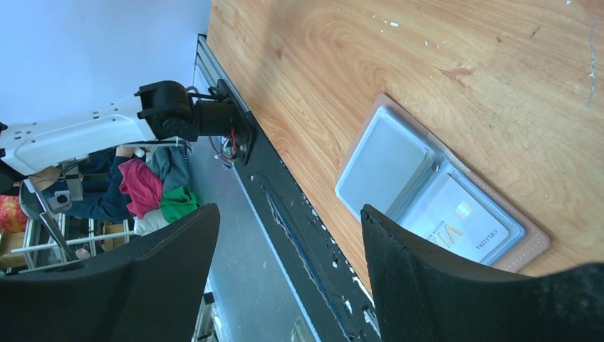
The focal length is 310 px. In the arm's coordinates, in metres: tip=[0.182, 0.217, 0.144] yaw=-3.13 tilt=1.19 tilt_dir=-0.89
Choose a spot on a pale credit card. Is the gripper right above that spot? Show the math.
Pale credit card: at (447, 217)
Where the gripper would land: (436, 192)
Gap right in the picture ≈ 0.010 m
Gap up in the picture ≈ -0.016 m
Picture right, in the arm's axes = (cos(yaw), sin(yaw)) = (cos(-3.13), sin(-3.13)) = (-1.000, -0.012)
Picture up, in the arm's axes = (-sin(yaw), cos(yaw)) = (0.012, -1.000)
Move = gap right * picture right + gap up * picture up = 0.010 * (-1.000, -0.012) + (-0.016) * (0.012, -1.000) = (-0.010, 0.016) m
Goal = tip + move = (0.182, 0.217) + (-0.010, 0.016) = (0.172, 0.233) m
Length of the move = sqrt((-0.010)^2 + 0.016^2) = 0.019 m
Lined up (within 0.02 m)? 0.019 < 0.02, so yes
